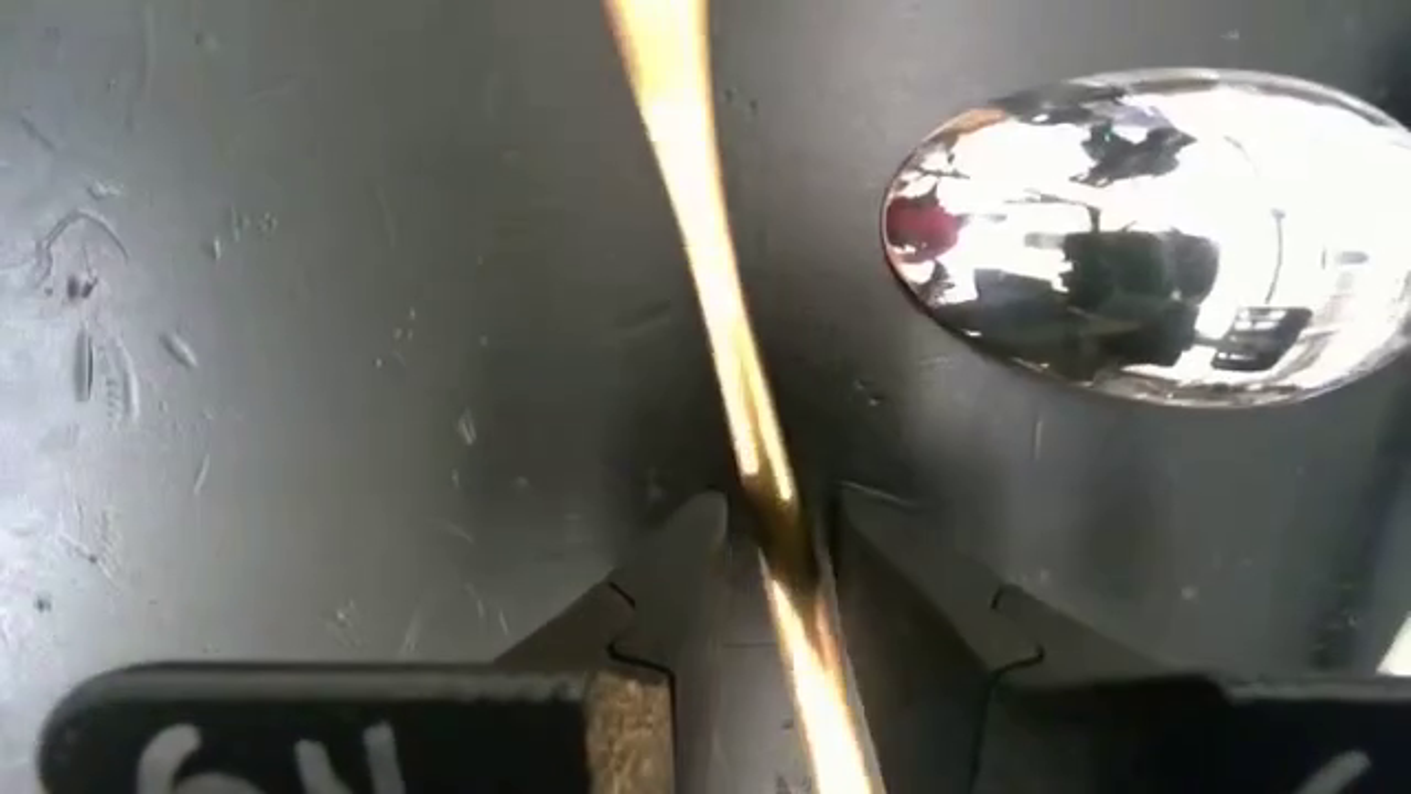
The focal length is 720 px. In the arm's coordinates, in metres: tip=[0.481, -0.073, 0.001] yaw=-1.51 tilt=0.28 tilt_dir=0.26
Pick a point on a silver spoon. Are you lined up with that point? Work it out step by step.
Silver spoon: at (1147, 232)
Spot straight below the gripper: (782, 521)
Offset right in the image ≈ 0.045 m
Offset up in the image ≈ 0.040 m
Image right, in the arm's axes = (cos(yaw), sin(yaw)) = (cos(-1.51), sin(-1.51)) = (0.061, -0.998)
Image up, in the arm's axes = (-sin(yaw), cos(yaw)) = (0.998, 0.061)
Move = offset right × image right + offset up × image up = 0.045 × (0.061, -0.998) + 0.040 × (0.998, 0.061) = (0.043, -0.042) m
New position = tip + move = (0.481, -0.073) + (0.043, -0.042) = (0.524, -0.115) m
Distance to move = √(0.043² + (-0.042)²) = 0.060 m
Lined up (within 0.02 m)? 0.060 ≥ 0.02, so no
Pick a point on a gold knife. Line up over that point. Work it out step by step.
Gold knife: at (706, 287)
Spot straight below the gripper: (782, 521)
Offset right in the image ≈ -0.011 m
Offset up in the image ≈ 0.035 m
Image right, in the arm's axes = (cos(yaw), sin(yaw)) = (cos(-1.51), sin(-1.51)) = (0.061, -0.998)
Image up, in the arm's axes = (-sin(yaw), cos(yaw)) = (0.998, 0.061)
Move = offset right × image right + offset up × image up = -0.011 × (0.061, -0.998) + 0.035 × (0.998, 0.061) = (0.034, 0.013) m
New position = tip + move = (0.481, -0.073) + (0.034, 0.013) = (0.515, -0.060) m
Distance to move = √(0.034² + 0.013²) = 0.036 m
Lined up already (within 0.02 m)? 0.036 ≥ 0.02, so no
